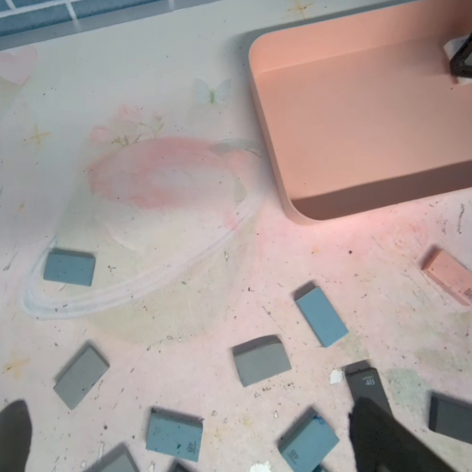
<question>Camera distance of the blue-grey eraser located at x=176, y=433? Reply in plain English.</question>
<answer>Looking through the camera, the blue-grey eraser located at x=176, y=433 is about 27.1 centimeters away.</answer>
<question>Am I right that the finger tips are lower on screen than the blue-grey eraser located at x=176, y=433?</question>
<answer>No.</answer>
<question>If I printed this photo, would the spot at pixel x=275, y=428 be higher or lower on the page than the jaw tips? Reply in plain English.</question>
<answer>In the photo, the spot at pixel x=275, y=428 appears lower than the jaw tips.</answer>
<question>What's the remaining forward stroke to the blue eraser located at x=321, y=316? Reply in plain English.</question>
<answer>The forward offset of the blue eraser located at x=321, y=316 from the gripper's fingertips along the gripper's pointing direction is 15.8 centimeters.</answer>
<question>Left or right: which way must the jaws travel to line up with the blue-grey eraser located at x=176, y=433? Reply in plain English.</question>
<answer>The blue-grey eraser located at x=176, y=433 is positioned to the gripper's left.</answer>
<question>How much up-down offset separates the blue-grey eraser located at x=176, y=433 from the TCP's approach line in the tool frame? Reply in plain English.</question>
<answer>Relative to where the jaws point in the wrist view, the blue-grey eraser located at x=176, y=433 is 18.2 centimeters down.</answer>
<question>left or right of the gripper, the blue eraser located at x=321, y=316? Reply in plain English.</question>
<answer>Relative to the gripper, the blue eraser located at x=321, y=316 is on the right.</answer>
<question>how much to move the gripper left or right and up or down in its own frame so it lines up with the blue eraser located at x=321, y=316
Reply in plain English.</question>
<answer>In the gripper's own frame, pointing the fingers straight at the blue eraser located at x=321, y=316 calls for a shift of 11.7 centimeters right and 11.4 centimeters down.</answer>
